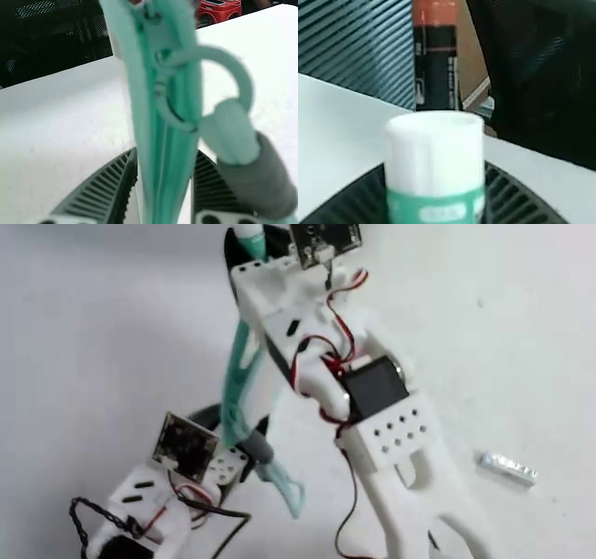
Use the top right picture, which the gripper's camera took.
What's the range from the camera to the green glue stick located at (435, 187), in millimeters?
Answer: About 106 mm.
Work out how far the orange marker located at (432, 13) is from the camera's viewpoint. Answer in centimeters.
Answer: About 12.2 cm.
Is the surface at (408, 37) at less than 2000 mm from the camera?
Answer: Yep.
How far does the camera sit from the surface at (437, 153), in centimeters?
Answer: About 10.5 cm.
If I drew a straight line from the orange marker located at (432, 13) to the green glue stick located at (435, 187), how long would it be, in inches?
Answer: About 1.7 in.
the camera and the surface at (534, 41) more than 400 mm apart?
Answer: Yep.
